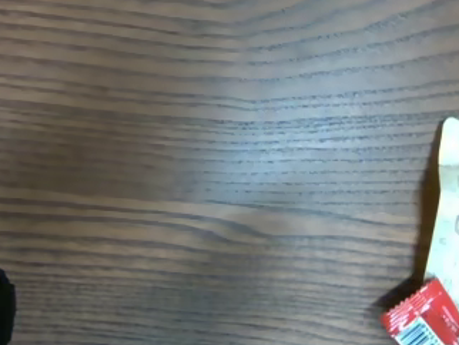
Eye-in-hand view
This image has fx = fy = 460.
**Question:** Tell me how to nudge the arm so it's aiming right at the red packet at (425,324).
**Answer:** right 8.1 cm; down 10.1 cm

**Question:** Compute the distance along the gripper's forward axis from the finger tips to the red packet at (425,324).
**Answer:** roughly 8.1 cm

